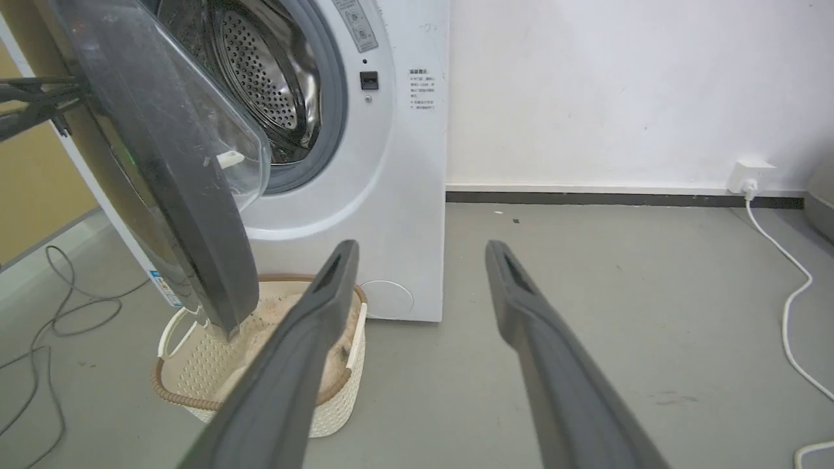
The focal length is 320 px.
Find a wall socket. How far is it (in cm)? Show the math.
Position in the image: (751, 168)
Endpoints: (733, 169), (763, 183)
Apparent span = sqrt((763 - 733)^2 + (183 - 169)^2) = 33 px
Real span: about 9.7 cm
Depth = focal length * real span / apparent span = 320 * 9.7 / 33 = 94.1 cm
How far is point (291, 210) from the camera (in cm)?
53.1
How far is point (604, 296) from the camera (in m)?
0.72
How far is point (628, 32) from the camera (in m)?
0.75
